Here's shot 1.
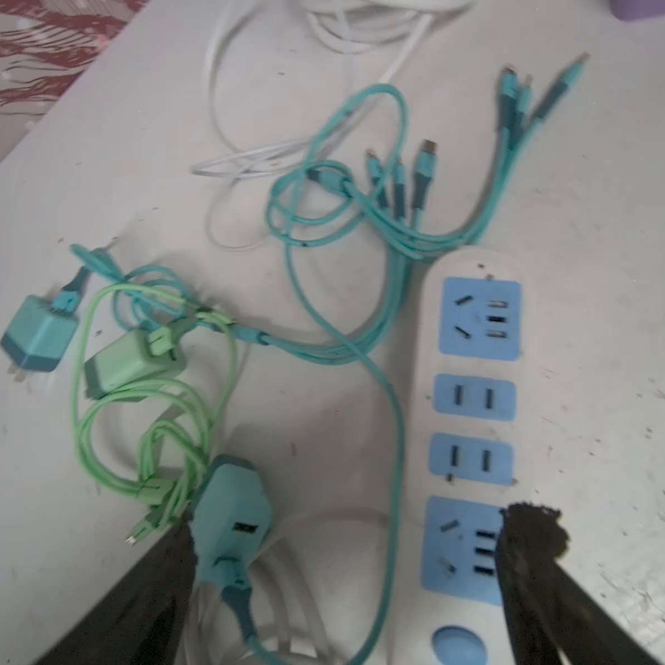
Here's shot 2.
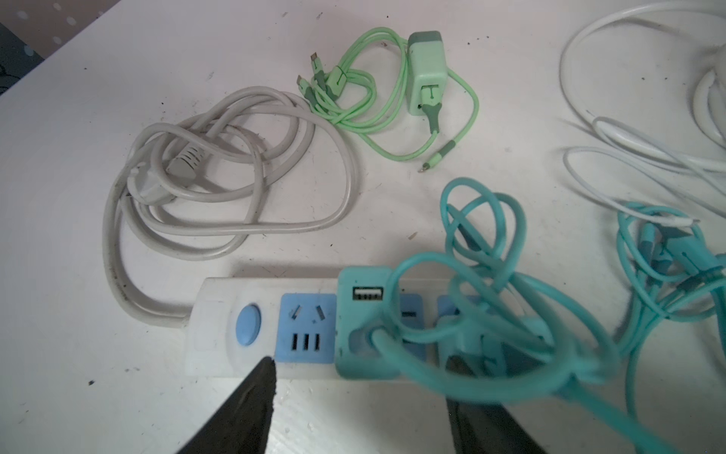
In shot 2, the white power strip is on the left.
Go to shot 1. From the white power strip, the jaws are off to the left as seen in the photo.
